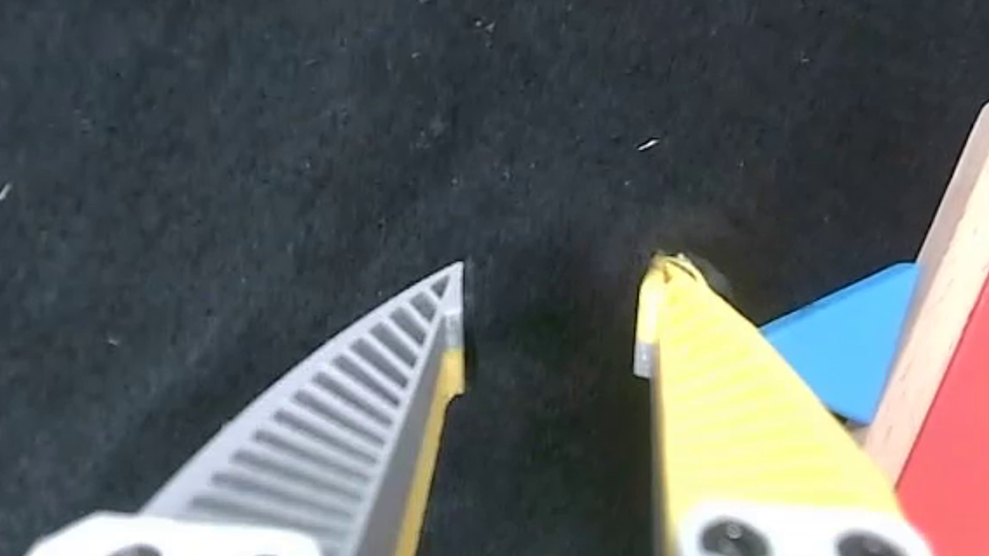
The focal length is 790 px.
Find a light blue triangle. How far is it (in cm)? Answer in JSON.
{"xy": [840, 332], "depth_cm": 15.7}
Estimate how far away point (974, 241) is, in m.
0.161
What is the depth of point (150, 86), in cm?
15.1
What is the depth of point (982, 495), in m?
0.157
